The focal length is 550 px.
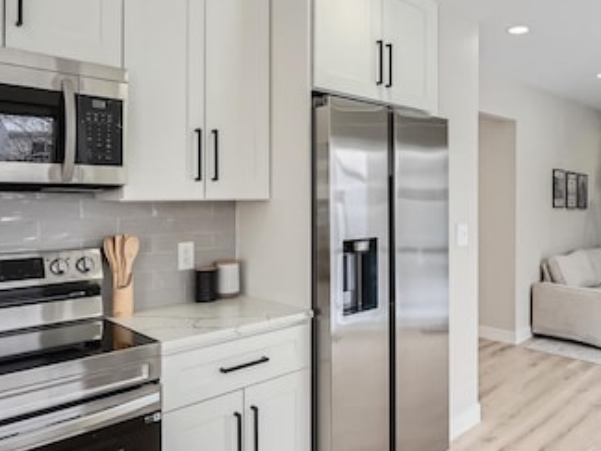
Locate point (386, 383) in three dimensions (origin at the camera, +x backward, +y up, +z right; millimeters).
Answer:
(-2540, -729, 416)

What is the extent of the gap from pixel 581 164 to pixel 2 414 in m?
5.99

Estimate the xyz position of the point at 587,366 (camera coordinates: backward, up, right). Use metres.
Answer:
(-4.21, -1.17, 2.37)

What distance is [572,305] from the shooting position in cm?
474

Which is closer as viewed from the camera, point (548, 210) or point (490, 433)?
point (490, 433)

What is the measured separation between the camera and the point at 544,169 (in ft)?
17.2

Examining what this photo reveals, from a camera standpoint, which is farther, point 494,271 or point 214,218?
point 494,271

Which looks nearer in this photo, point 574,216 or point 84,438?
point 84,438

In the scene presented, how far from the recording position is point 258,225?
2666 mm

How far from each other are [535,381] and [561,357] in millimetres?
711

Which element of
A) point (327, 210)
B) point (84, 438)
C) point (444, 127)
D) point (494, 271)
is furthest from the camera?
point (494, 271)

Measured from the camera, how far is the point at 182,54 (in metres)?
2.32

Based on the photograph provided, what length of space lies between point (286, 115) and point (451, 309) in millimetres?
1479

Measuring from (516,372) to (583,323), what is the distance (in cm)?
100

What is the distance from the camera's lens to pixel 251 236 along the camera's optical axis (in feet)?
8.92

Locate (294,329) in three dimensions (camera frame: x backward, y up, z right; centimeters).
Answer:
(-235, -43, -1)

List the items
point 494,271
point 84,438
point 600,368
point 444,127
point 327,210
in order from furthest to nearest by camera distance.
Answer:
1. point 494,271
2. point 600,368
3. point 444,127
4. point 327,210
5. point 84,438

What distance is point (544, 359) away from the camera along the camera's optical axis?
4.48m

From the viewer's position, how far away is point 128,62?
86.0 inches

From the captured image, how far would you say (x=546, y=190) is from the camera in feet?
17.4

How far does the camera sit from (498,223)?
500 centimetres

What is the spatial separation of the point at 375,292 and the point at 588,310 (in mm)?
3135

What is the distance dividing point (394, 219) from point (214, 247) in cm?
88
